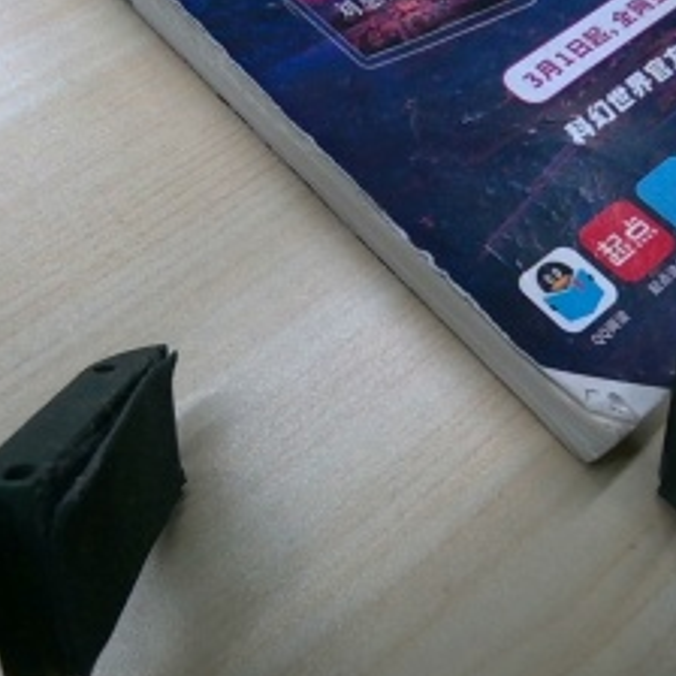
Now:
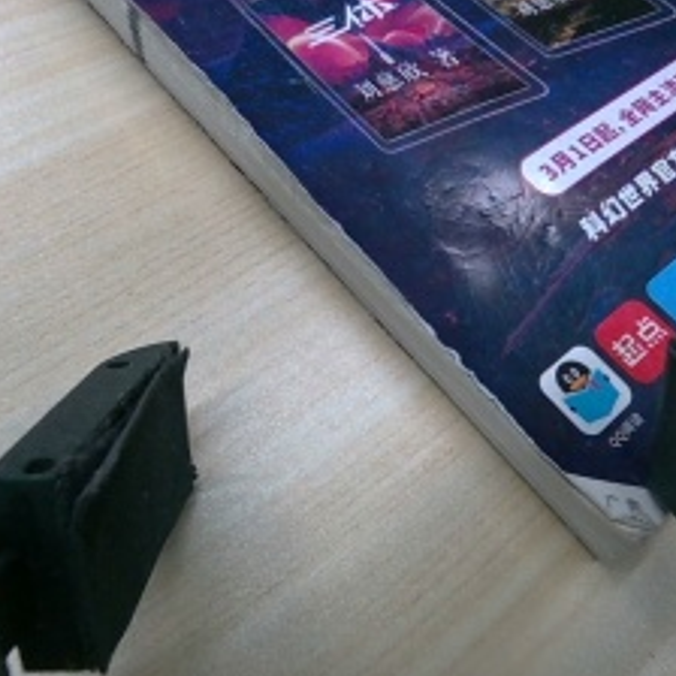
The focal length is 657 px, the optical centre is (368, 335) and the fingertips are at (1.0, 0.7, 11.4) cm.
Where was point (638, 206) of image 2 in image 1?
[628, 107]
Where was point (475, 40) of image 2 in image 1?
out of view
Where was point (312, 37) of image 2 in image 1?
out of view
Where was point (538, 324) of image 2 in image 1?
[518, 227]
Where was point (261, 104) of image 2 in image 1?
[238, 29]
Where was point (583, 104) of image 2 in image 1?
[574, 9]
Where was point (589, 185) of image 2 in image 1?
[577, 90]
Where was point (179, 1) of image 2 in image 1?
out of view
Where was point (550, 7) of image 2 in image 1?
out of view
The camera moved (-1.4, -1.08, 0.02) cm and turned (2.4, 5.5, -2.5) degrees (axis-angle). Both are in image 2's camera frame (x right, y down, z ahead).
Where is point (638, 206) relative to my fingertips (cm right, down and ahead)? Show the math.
In image 1: (628, 107)
Lens distortion: small
Without the rotation = (628, 107) rotated by (-2.4, -5.5, 2.5) degrees = (563, 154)
Disparity in x = 563 - 638 = -75 px
Pixels from centre = 563 - 368 = 195 px
Depth = (focal length * move right - pixels from centre * move ahead) / disparity = (657 * (-1.4) - 195 * 0.02) / (-75) = (-919.8 - 3.9) / (-75) = -923.7 / (-75) = 12.3 cm
Right of the camera = (x - centre x) * depth / focal length = (638 - 368) * 12.3 / 657 = 5.1 cm
Down from the camera = (y - centre y) * depth / focal length = (206 - 335) * 12.3 / 657 = -2.4 cm
Offset = (right, down, depth) - fingertips = (5.1, -2.4, 12.3) - (1.0, 0.7, 11.4) = (4.1, -3.1, 0.9) cm
Between the fingers? no
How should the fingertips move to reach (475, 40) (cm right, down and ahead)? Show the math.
In image 1: out of view, so can't triangulate
Depth ~ 14.4 cm
Right of the camera = (x - centre x) * depth / focal length = (475 - 368) * 14.4 / 657 = 2.3 cm
Down from the camera = (y - centre y) * depth / focal length = (40 - 335) * 14.4 / 657 = -6.5 cm
Offset = (right, down, depth) - fingertips = (2.3, -6.5, 14.4) - (1.0, 0.7, 11.4) = (1.3, -7.2, 3.0) cm
Between the fingers? no
